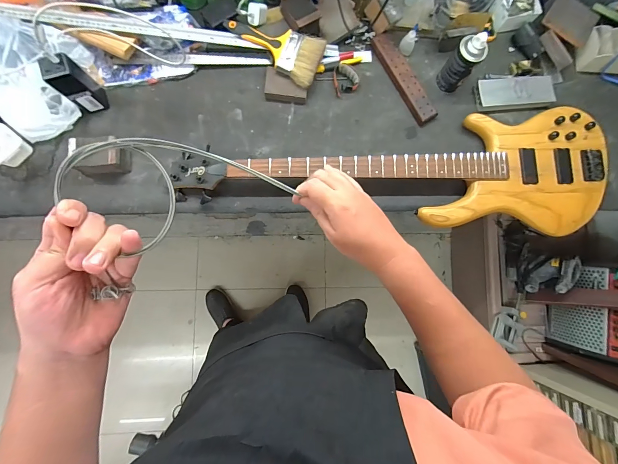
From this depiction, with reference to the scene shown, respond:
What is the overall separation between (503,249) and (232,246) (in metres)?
1.159

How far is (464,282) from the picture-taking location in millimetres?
1423

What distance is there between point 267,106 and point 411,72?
1.226 ft

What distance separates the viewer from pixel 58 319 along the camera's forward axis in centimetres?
28.1

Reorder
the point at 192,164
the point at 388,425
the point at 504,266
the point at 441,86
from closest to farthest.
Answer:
1. the point at 388,425
2. the point at 192,164
3. the point at 441,86
4. the point at 504,266

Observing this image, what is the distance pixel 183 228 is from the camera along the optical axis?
4.738 feet

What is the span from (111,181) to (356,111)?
2.004 feet

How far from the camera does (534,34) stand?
0.760 meters

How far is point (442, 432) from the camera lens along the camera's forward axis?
21.8 centimetres

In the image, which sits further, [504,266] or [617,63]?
[504,266]

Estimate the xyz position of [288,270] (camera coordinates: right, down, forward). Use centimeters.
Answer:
(-9.4, 18.7, 145.3)

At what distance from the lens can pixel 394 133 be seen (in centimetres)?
74.1

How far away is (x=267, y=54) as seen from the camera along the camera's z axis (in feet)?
2.463

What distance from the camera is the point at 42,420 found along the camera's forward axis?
0.959 feet

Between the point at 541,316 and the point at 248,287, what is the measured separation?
121.6 cm

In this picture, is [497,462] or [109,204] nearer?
[497,462]

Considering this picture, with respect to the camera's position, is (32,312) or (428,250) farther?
(428,250)

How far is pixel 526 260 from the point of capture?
3.347ft

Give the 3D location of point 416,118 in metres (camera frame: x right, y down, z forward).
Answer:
(0.271, -0.285, 0.749)

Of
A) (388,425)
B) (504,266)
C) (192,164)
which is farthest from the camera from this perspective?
(504,266)

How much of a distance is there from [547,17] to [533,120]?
27.9 centimetres

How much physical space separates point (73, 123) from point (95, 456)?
69.7 centimetres

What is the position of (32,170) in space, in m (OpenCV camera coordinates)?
(-0.623, -0.139, 0.720)
